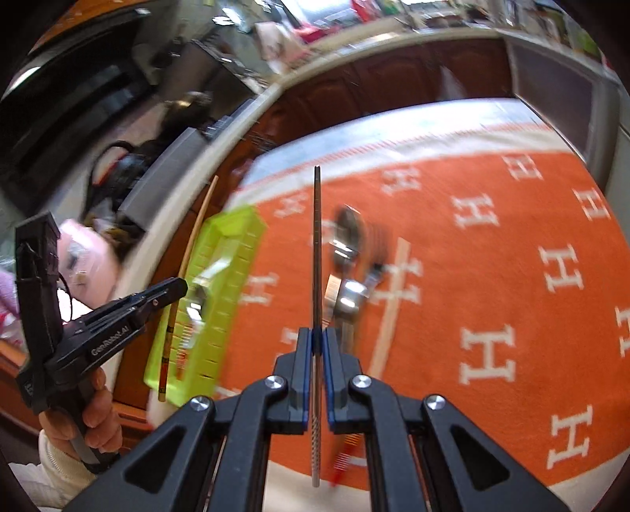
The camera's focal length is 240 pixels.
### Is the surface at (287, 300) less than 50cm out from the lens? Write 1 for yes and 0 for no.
1

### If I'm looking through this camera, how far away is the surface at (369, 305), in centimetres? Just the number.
22.1

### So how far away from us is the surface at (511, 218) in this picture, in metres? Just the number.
0.183

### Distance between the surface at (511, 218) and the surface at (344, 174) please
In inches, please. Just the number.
9.8

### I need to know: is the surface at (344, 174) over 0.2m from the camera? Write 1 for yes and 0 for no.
1

